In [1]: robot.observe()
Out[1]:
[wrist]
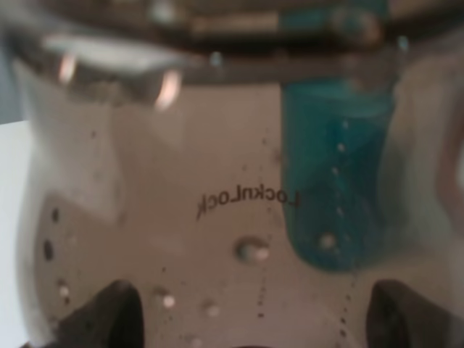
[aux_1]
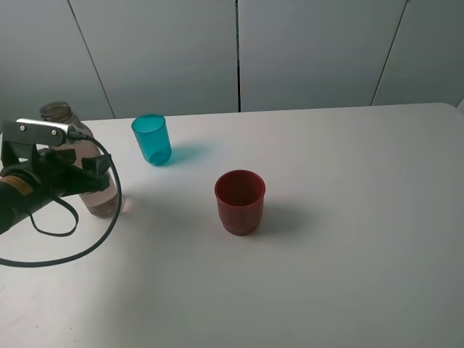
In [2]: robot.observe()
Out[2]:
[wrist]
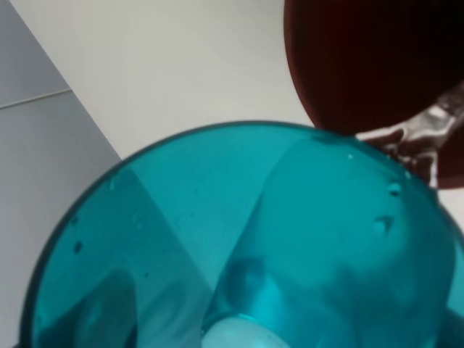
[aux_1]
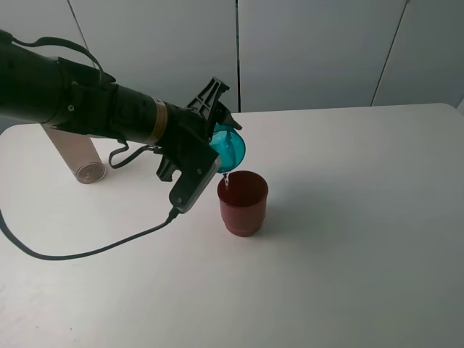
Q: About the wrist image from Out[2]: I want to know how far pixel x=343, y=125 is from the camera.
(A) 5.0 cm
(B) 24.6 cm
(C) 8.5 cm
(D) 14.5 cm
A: (D)
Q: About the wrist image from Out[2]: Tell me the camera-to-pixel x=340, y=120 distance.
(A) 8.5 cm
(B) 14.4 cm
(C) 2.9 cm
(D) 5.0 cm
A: (B)
